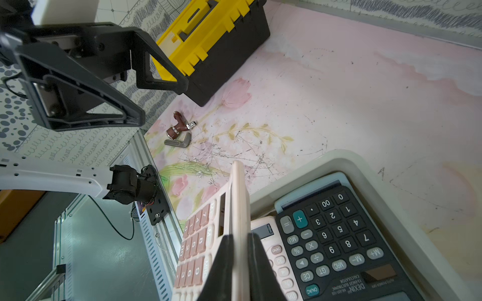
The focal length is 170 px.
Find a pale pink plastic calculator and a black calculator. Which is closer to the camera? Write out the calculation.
Pale pink plastic calculator: at (201, 230), depth ≈ 16.0 cm
Black calculator: at (345, 265), depth ≈ 20.9 cm
Depths: 16.0 < 20.9
Answer: pale pink plastic calculator
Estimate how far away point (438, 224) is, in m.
0.26
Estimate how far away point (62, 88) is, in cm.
13.7
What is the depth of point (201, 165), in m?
0.52
